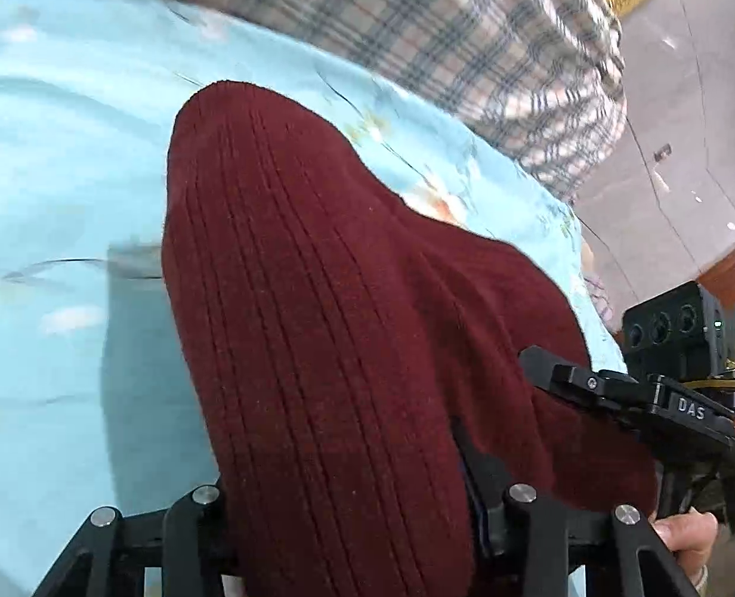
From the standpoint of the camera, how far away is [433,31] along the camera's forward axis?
36.0 cm

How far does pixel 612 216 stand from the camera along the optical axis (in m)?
1.239

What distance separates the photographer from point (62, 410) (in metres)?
0.118

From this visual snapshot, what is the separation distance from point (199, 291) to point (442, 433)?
0.073 metres

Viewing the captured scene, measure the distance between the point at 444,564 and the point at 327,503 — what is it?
31 mm

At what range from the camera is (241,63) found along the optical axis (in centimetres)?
27.9

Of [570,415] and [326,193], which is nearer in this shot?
[326,193]

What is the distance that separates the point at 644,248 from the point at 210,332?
6.082ft

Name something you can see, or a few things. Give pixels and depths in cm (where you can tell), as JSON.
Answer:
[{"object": "plaid blanket", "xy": [431, 18], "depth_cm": 34.3}, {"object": "dark red ribbed knit garment", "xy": [324, 346], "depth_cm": 8.4}, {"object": "light blue flowered bed sheet", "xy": [14, 238]}]

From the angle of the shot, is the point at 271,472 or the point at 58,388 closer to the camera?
the point at 271,472

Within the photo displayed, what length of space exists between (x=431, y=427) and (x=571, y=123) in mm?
738

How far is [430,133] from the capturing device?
436 millimetres

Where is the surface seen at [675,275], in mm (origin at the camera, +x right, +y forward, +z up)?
(1479, 1313, 147)

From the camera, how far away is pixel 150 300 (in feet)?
0.578

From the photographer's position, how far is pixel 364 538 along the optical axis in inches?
2.58

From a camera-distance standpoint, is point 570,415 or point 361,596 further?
point 570,415

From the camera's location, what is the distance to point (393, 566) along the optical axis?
6.4 cm

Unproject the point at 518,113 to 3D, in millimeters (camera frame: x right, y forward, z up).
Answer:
(246, 518, 310)
